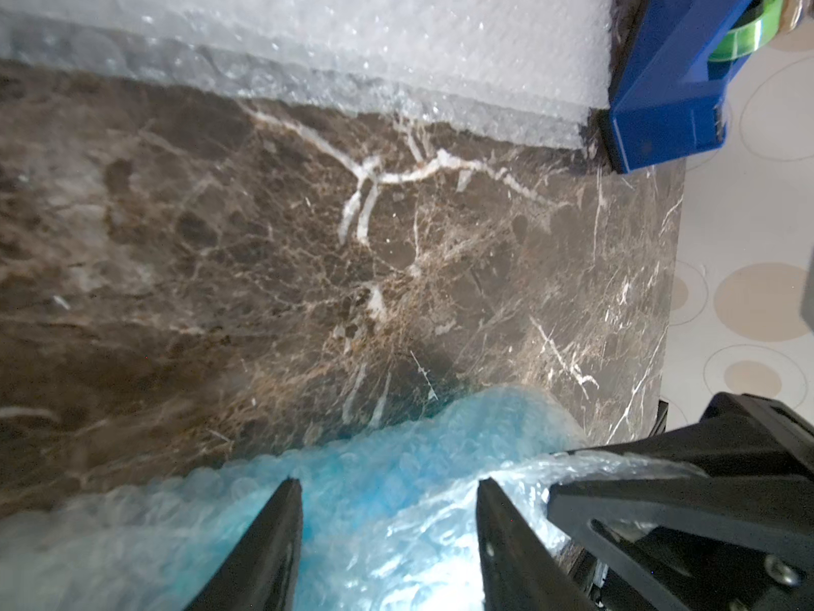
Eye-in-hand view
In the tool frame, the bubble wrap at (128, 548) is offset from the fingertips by 72 millimetres to the left, 12 millimetres down and 6 millimetres back.
